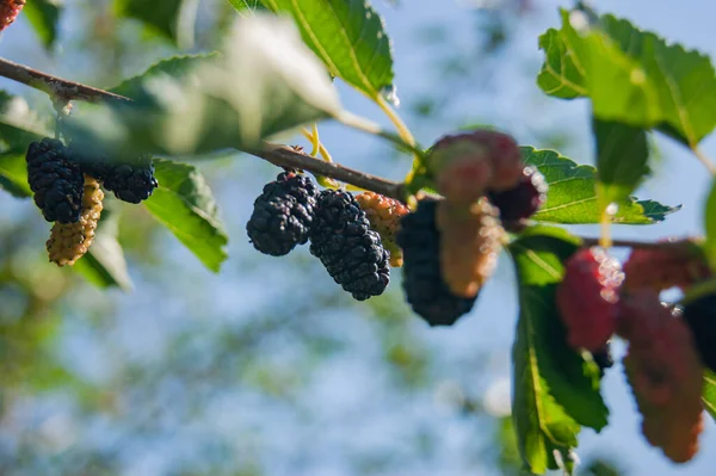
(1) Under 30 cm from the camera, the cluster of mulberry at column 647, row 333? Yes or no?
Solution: yes
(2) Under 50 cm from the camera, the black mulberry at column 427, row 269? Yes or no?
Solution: yes
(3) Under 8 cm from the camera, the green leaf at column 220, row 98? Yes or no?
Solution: no
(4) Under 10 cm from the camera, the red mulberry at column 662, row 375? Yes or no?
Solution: no
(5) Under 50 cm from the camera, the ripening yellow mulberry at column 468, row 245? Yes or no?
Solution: yes
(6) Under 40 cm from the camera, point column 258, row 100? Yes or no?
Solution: yes
